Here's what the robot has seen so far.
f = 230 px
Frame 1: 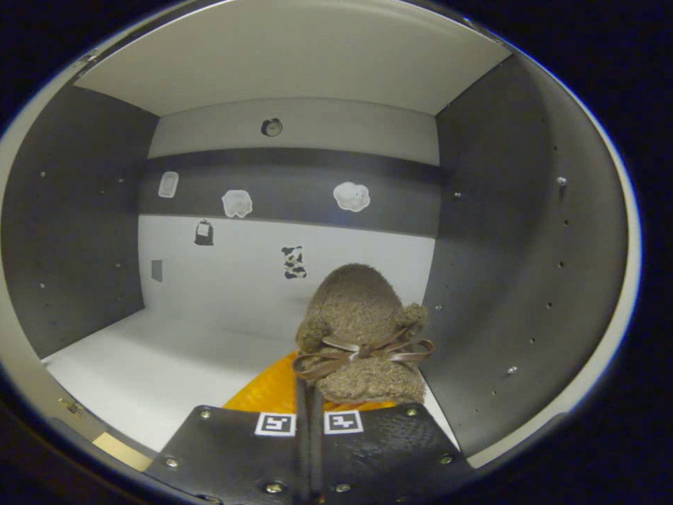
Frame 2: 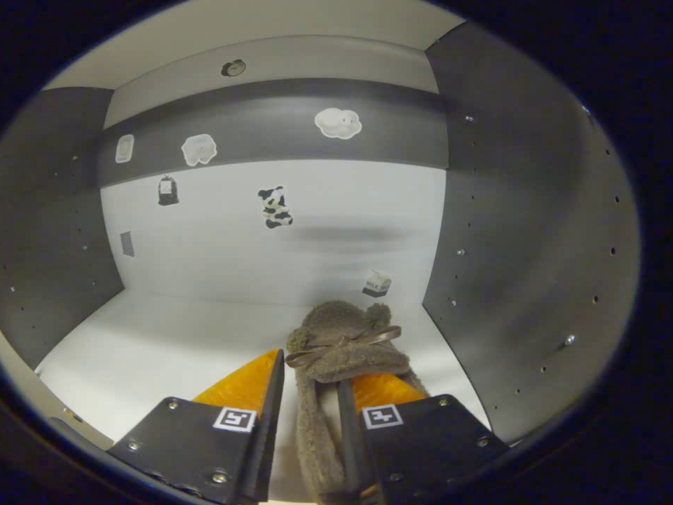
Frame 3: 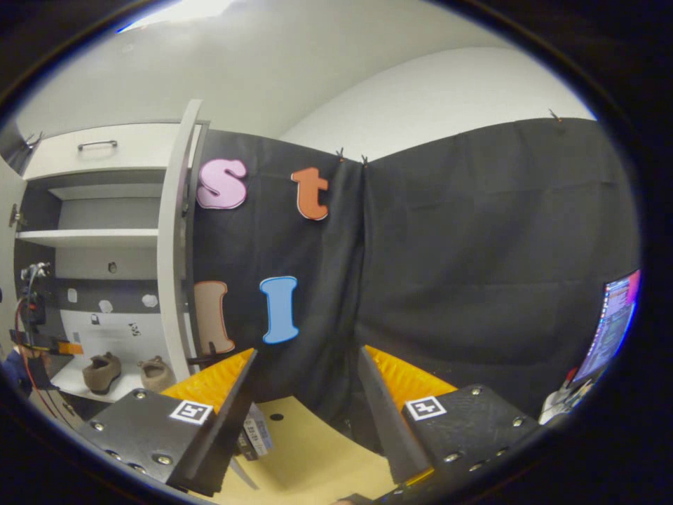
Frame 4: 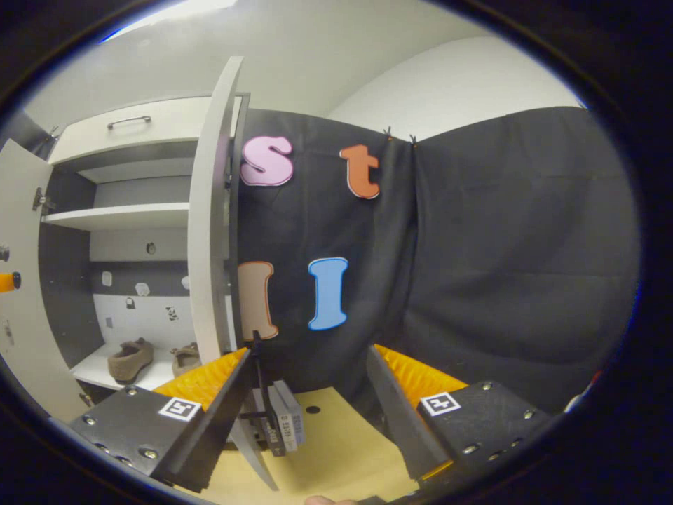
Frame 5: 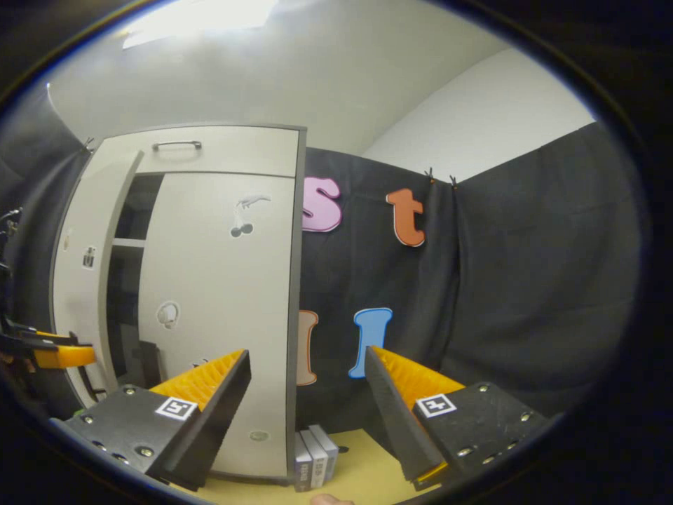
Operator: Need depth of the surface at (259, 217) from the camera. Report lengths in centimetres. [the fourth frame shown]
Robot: I'd estimate 65.7 cm.
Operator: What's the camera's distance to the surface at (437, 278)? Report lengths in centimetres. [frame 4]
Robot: About 79.7 cm from the camera.
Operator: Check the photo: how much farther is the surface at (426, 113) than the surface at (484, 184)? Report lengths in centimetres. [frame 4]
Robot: 29.4 cm, approximately.
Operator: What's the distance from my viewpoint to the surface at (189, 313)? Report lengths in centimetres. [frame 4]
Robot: Somewhere near 52.0 cm.
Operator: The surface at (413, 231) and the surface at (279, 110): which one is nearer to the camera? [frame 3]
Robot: The surface at (413, 231) is the nearer one.
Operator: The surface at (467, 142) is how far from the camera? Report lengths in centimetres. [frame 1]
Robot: It's roughly 19.5 cm from the lens.
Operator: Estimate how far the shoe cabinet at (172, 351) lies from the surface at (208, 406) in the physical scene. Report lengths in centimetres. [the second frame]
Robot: Around 16.7 cm, point to point.
